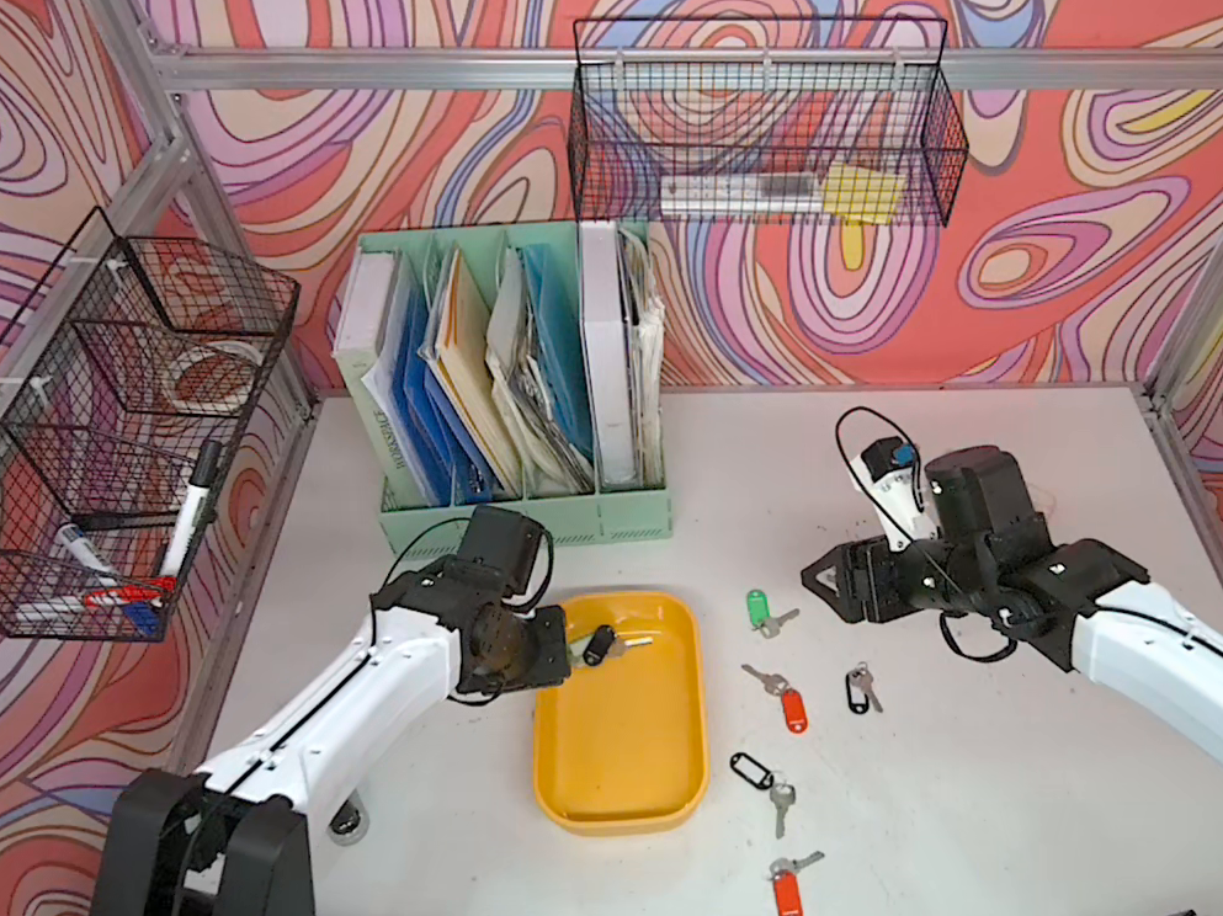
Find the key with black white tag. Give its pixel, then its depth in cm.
(742, 763), 90.3 cm
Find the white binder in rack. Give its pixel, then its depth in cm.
(606, 353), 95.4 cm
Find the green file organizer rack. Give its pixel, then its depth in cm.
(508, 378), 93.3 cm
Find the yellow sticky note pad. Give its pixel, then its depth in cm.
(851, 191), 93.1 cm
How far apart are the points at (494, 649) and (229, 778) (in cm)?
22.6
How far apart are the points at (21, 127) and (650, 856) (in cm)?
83.8
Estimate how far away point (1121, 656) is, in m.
0.55
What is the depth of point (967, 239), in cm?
110.1
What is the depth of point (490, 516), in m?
0.71
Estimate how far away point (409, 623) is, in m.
0.59
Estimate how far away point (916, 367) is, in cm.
125.0
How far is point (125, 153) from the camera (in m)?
0.90
